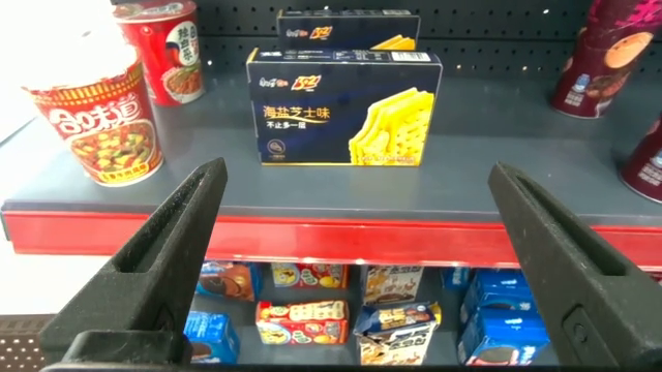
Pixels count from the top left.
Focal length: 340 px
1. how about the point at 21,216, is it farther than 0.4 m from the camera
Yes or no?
no
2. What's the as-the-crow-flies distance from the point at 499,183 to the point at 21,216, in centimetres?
roughly 37.3 cm
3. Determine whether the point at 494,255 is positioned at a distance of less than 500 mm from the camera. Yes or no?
yes
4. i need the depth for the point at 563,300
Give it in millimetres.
Somewhere near 84 mm.
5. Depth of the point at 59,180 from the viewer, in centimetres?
It's 31.0 cm away.
